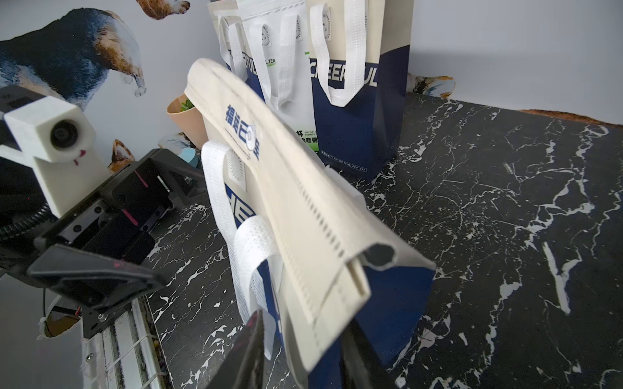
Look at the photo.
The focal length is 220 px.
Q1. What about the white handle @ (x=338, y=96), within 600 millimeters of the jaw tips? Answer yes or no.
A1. Yes.

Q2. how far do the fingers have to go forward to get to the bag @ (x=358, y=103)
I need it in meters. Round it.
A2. Around 0.27 meters.

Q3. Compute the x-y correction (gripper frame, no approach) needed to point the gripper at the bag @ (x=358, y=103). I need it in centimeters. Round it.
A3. 8 centimeters right, 6 centimeters up.

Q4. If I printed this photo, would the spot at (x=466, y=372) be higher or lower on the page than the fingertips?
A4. Lower.

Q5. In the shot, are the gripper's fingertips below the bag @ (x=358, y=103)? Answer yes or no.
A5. Yes.

